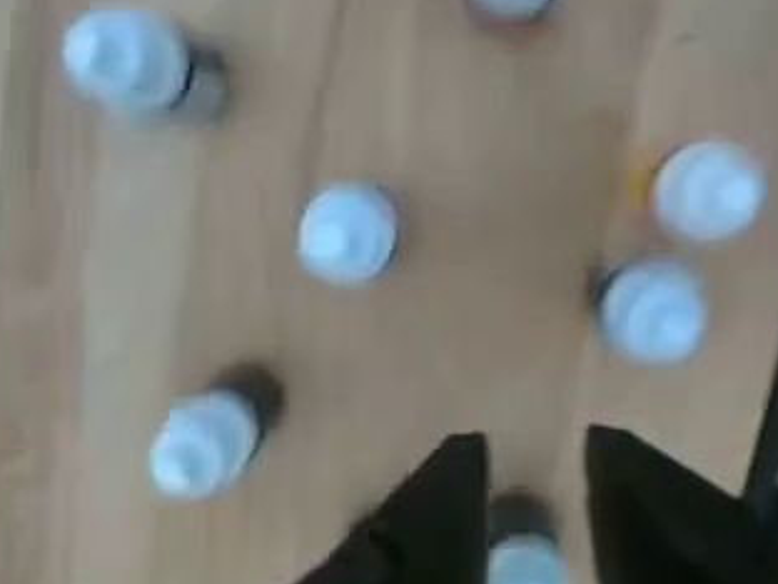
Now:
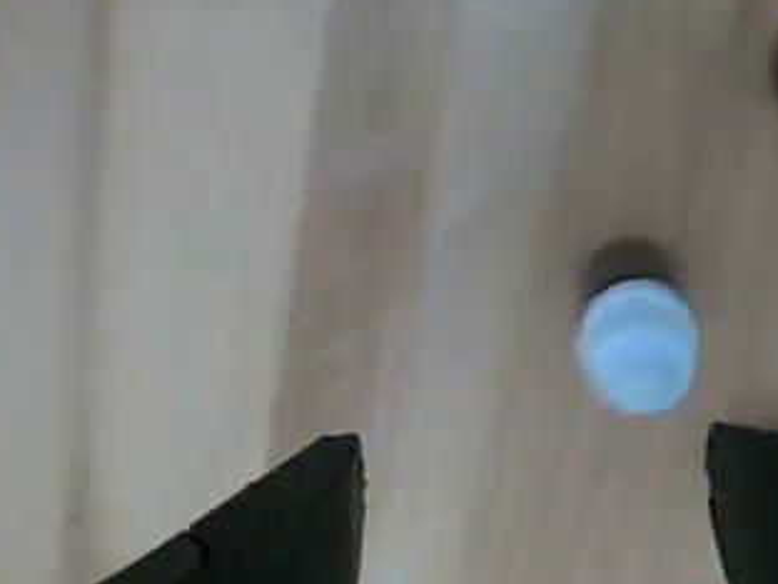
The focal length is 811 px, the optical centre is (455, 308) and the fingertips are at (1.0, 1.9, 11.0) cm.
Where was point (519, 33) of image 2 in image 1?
[142, 210]
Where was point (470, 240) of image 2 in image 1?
[119, 368]
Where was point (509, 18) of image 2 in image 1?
[133, 198]
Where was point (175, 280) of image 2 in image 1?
out of view
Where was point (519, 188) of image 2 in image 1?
[154, 324]
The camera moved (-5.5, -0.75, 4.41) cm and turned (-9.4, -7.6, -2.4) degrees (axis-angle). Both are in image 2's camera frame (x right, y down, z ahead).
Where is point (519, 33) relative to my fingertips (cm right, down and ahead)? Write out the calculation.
Same point in image 1: (142, 210)
Lens distortion: small
Corrected for the turn = (142, 210) rotated by (9.4, 7.6, 2.4) degrees = (259, 67)
Disparity in x = 259 − 519 = -260 px
Pixels from centre = 259 − 455 = -196 px
Depth = (focal length × move right − pixels from centre × move ahead) / disparity = (811 × (-5.5) − (-196) × 4.41) / (-260) = (-4460.5 − (-864.36)) / (-260) = -3596.14 / (-260) = 13.8 cm
Right of the camera = (x − centre x) × depth / focal length = (519 − 455) × 13.8 / 811 = 1.1 cm
Down from the camera = (y − centre y) × depth / focal length = (33 − 308) × 13.8 / 811 = -4.7 cm
Offset = (right, down, depth) − fingertips = (1.1, -4.7, 13.8) − (1.0, 1.9, 11.0) = (0.1, -6.6, 2.8) cm
Would closing now pinch that exact spot? no
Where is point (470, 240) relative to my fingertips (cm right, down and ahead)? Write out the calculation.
Same point in image 1: (119, 368)
Lens distortion: small
Corrected for the turn = (119, 368) rotated by (9.4, 7.6, 2.4) degrees = (239, 223)
Disparity in x = 239 − 470 = -231 px
Pixels from centre = 239 − 455 = -216 px
Depth = (focal length × move right − pixels from centre × move ahead) / disparity = (811 × (-5.5) − (-216) × 4.41) / (-231) = (-4460.5 − (-952.56)) / (-231) = -3507.94 / (-231) = 15.2 cm
Right of the camera = (x − centre x) × depth / focal length = (470 − 455) × 15.2 / 811 = 0.3 cm
Down from the camera = (y − centre y) × depth / focal length = (240 − 308) × 15.2 / 811 = -1.3 cm
Offset = (right, down, depth) − fingertips = (0.3, -1.3, 15.2) − (1.0, 1.9, 11.0) = (-0.7, -3.2, 4.2) cm
Would closing now pinch that exact spot? no
